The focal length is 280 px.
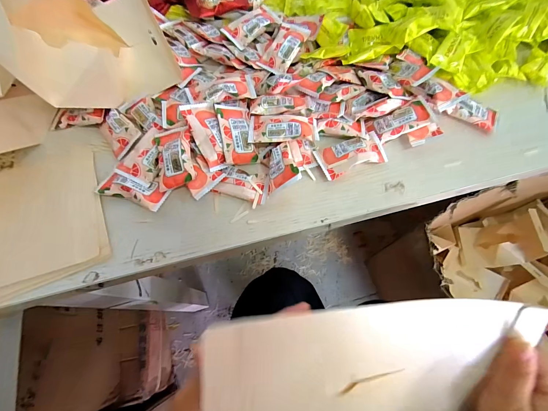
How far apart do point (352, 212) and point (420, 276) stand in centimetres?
45.6

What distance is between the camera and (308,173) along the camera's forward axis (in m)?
0.305

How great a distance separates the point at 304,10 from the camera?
14.97 inches

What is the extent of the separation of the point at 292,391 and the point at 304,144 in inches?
9.04

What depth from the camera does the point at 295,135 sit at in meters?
0.293

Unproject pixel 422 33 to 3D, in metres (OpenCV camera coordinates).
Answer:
(0.184, -0.212, 0.345)

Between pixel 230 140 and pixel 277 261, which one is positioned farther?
pixel 277 261

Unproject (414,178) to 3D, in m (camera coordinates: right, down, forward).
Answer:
(0.156, -0.030, 0.310)

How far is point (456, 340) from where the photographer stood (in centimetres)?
21.1

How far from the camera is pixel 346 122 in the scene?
31.6 centimetres

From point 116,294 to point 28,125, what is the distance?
0.227 m

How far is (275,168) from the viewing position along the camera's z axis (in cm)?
28.2

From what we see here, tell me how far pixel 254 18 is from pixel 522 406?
45.9cm

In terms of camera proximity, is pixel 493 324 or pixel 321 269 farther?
pixel 321 269

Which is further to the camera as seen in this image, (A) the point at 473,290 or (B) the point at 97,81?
(A) the point at 473,290

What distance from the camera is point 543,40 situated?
0.369 metres

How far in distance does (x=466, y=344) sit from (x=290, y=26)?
1.263 ft

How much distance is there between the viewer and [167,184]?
281mm

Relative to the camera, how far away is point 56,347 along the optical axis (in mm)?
462

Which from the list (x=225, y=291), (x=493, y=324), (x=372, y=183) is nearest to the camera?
(x=493, y=324)

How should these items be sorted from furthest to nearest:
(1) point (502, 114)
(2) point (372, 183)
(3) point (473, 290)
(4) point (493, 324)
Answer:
(3) point (473, 290) → (1) point (502, 114) → (2) point (372, 183) → (4) point (493, 324)

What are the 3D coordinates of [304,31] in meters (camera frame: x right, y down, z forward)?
(0.038, -0.220, 0.353)

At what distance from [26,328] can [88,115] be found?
0.322 metres
